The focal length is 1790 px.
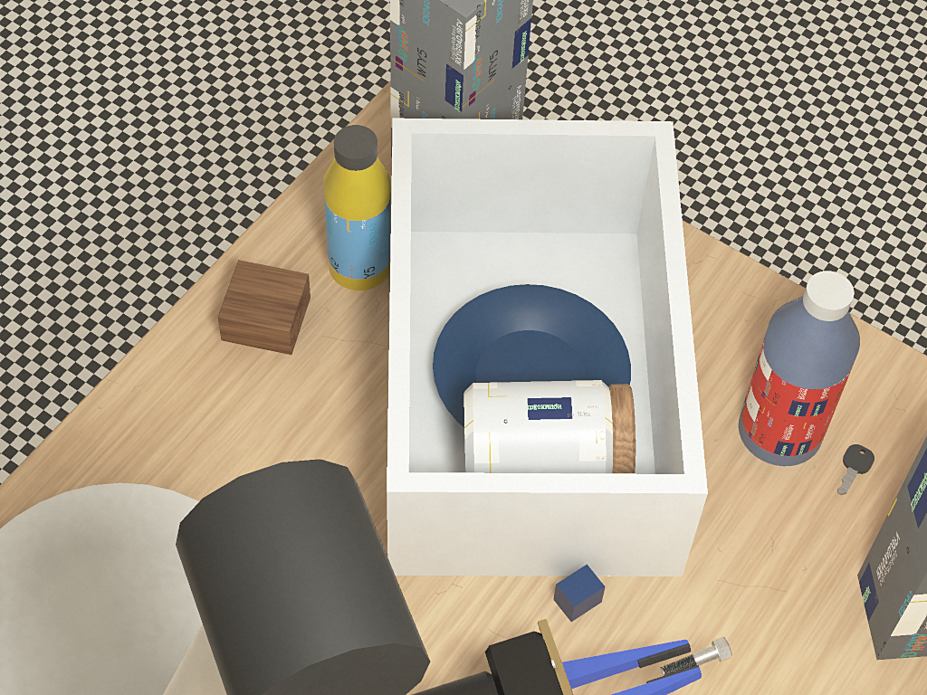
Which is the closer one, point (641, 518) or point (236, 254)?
point (641, 518)

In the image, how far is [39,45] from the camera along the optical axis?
8.594 ft

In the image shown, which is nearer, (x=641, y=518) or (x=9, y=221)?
(x=641, y=518)

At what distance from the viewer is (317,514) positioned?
761mm

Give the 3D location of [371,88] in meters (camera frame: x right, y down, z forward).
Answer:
(-0.133, -0.376, 2.594)

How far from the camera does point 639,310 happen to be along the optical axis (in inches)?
52.32

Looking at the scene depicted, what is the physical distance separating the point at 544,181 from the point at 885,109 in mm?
1422

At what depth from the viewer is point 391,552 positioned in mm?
1180

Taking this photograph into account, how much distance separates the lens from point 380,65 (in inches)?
103.08

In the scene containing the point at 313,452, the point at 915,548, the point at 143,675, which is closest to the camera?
the point at 915,548

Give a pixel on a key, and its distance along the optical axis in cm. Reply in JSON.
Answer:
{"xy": [855, 465], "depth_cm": 126.2}

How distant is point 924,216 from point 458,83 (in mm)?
1392

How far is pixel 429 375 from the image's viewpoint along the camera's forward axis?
50.91 inches

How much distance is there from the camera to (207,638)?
77.1cm

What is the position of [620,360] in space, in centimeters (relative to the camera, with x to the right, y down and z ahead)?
(11.3, 0.9, 128.6)

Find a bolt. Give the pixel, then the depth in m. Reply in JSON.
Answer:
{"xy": [701, 657], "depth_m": 1.045}

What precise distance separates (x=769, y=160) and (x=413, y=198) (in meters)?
1.314

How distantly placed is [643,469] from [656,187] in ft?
0.651

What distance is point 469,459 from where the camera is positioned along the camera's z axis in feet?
3.859
